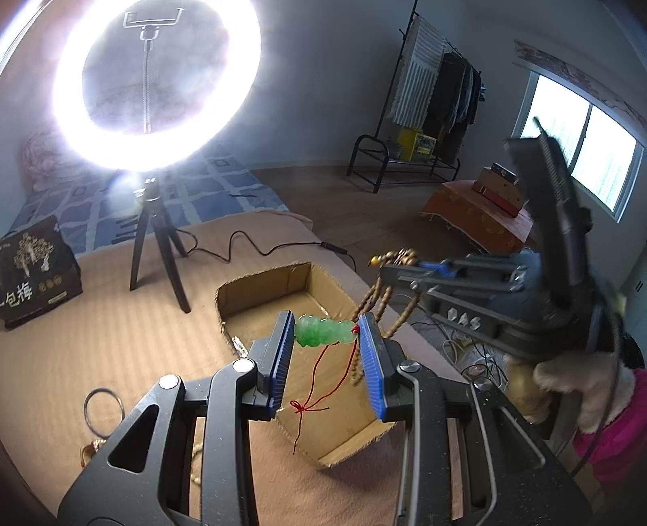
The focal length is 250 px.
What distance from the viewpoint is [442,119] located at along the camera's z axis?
1710 millimetres

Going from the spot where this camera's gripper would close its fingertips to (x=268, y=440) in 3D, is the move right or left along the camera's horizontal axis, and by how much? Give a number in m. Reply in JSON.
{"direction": "left", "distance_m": 0.064}

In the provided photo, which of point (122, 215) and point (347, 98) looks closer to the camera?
point (122, 215)

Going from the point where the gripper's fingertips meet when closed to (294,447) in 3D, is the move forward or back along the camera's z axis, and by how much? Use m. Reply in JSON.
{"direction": "forward", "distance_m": 0.091}

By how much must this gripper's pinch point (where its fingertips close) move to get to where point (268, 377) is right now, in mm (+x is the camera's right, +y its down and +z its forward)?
(-18, 5, -58)

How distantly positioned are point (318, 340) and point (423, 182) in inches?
100.79

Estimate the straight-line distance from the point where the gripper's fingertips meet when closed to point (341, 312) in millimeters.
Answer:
241

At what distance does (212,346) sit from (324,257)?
0.973ft

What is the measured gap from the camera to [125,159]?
212 mm

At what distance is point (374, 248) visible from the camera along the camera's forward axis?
119.9 cm

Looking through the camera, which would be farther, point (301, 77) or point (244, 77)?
point (301, 77)

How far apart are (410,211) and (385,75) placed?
50.62 inches

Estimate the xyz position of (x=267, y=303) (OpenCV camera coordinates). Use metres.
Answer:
(-0.089, 0.075, 0.379)

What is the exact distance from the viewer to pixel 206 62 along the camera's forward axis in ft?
0.631

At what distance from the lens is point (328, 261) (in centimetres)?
51.7

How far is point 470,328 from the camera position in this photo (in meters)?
0.103

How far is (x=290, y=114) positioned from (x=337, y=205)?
78.6 centimetres

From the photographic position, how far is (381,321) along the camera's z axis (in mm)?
418

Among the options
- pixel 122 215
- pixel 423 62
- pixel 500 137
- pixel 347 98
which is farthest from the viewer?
pixel 500 137

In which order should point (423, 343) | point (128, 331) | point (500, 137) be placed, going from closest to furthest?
point (128, 331)
point (423, 343)
point (500, 137)

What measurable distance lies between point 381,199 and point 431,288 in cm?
165.8

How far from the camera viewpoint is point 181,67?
18.2 centimetres

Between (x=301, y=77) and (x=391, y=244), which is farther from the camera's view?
(x=301, y=77)

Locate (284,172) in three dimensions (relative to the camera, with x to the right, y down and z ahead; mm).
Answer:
(-288, -602, 1740)

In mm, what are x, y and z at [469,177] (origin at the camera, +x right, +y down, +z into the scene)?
(1702, -907, 2458)

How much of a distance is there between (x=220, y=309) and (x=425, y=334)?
0.742 meters

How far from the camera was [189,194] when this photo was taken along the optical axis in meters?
0.632
